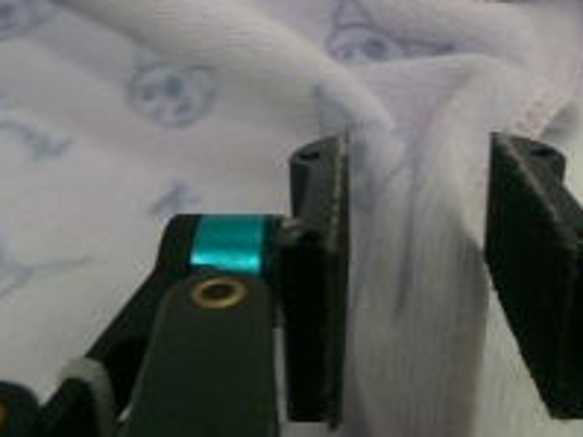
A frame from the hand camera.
The scene depth at the surface at (80, 104) is 0.14 m.
From where the picture was taken, the surface at (478, 365) is about 0.10 m away.
Comparing the surface at (402, 432) with the surface at (57, 259), the object at greater depth is the surface at (57, 259).
